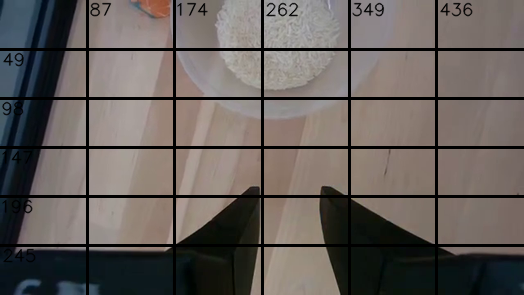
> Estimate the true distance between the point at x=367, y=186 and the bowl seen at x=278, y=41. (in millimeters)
143 millimeters
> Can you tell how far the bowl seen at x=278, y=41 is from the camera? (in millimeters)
220 millimeters
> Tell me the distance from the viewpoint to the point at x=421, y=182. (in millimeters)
218 millimeters
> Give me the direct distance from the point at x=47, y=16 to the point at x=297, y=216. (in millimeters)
289 millimeters
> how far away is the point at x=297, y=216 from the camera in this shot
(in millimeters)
227 millimeters
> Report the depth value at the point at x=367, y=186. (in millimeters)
222 millimeters
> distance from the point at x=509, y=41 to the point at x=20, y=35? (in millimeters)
422 millimeters
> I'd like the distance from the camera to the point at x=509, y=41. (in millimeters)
213 millimeters
